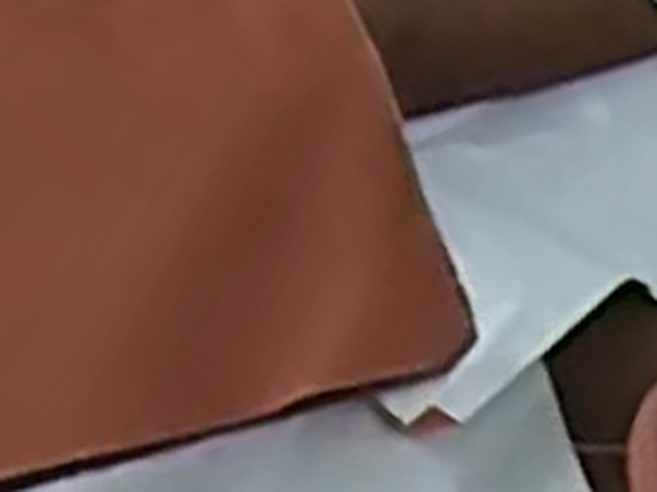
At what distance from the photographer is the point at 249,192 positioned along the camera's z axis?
53.2 cm

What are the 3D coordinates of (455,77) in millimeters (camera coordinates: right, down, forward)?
(45, -60, 664)

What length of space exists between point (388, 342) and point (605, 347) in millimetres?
95

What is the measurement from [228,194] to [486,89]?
17.2cm

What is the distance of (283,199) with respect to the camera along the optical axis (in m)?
0.528

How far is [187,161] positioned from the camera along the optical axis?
53.6 cm

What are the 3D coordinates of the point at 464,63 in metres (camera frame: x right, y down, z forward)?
(0.049, -0.066, 0.665)

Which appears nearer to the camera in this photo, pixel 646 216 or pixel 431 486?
pixel 431 486

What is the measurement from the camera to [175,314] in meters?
0.517

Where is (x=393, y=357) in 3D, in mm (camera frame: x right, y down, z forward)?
(18, 32, 529)

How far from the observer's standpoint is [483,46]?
2.194 ft

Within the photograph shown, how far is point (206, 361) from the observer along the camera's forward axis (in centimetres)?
51.3

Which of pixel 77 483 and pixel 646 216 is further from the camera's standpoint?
pixel 646 216

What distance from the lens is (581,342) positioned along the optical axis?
58.1 cm

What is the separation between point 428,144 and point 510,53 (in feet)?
0.225

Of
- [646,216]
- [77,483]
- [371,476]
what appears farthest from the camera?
[646,216]

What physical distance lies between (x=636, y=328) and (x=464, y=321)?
0.085 meters

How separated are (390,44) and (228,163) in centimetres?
12.3

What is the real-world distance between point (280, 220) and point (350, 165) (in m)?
0.029

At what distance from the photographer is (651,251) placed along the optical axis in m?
0.647

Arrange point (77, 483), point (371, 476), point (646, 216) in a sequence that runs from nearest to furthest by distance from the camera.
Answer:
point (77, 483) → point (371, 476) → point (646, 216)

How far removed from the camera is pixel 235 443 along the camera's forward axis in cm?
51.8

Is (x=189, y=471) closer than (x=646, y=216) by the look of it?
Yes
